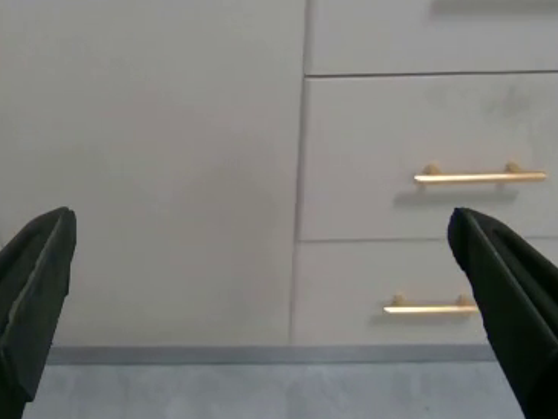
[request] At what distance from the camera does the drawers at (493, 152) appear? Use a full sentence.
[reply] The estimated depth of the drawers at (493, 152) from the camera is 56.7 centimeters.
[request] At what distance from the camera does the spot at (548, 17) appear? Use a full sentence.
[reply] The estimated depth of the spot at (548, 17) from the camera is 49.5 centimeters.
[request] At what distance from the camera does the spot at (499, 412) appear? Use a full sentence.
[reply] The estimated depth of the spot at (499, 412) from the camera is 76.2 centimeters.
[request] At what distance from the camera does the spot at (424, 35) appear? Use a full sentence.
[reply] The estimated depth of the spot at (424, 35) from the camera is 49.3 centimeters.
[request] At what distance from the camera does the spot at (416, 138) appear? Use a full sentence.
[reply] The estimated depth of the spot at (416, 138) from the camera is 55.0 centimeters.
